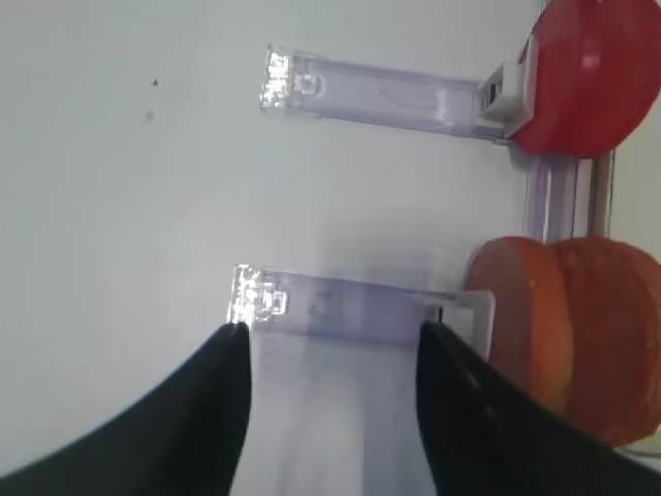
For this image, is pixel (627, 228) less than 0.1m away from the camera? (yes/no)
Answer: no
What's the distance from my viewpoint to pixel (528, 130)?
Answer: The camera is 0.272m from pixel (528, 130).
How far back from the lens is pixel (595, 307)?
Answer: I'd say 0.230m.
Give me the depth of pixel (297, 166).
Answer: The depth is 0.297m.
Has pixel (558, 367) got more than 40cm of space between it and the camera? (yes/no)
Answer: no
